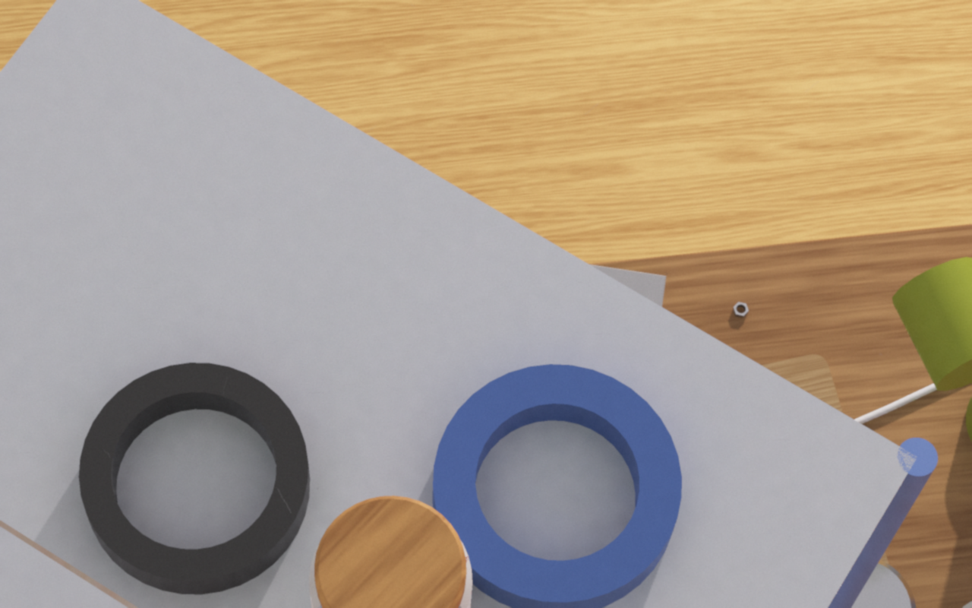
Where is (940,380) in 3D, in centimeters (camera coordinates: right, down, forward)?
(26.6, 4.5, 153.3)

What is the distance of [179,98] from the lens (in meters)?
1.304

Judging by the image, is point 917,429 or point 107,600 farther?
point 917,429

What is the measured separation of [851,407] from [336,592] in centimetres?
81.7

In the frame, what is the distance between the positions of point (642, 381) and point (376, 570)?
0.672ft

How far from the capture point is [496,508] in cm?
123.0

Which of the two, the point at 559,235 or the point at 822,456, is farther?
the point at 559,235

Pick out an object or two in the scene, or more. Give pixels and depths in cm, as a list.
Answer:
- nut (742,305): 187.8 cm

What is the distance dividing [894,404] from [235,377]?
0.746 m

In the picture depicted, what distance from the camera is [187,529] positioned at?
1222 millimetres

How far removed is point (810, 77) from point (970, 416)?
100.2 cm

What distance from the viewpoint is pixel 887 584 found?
169.2 cm

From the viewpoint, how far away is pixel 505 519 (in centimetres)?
122.8

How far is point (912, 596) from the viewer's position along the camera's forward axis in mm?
1692

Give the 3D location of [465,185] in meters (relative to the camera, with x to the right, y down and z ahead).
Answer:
(-0.021, -0.123, 2.727)

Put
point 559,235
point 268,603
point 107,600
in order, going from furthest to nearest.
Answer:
point 559,235 → point 107,600 → point 268,603

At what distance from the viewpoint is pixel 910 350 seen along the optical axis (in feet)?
6.141

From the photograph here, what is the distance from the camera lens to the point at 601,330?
1.264m
